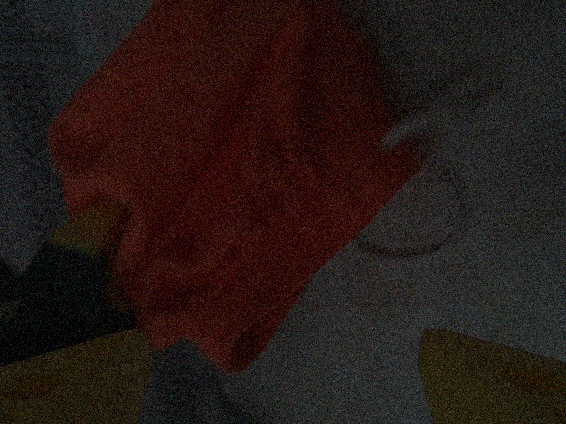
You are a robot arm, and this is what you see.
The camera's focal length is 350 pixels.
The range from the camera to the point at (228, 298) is 0.16 m.
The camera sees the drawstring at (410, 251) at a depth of 0.19 m.
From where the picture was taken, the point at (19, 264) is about 0.57 m away.
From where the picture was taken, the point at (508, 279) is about 0.14 m away.
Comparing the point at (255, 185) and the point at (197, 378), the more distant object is the point at (197, 378).
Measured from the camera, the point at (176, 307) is 0.18 m away.
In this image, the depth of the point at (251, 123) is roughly 0.16 m.
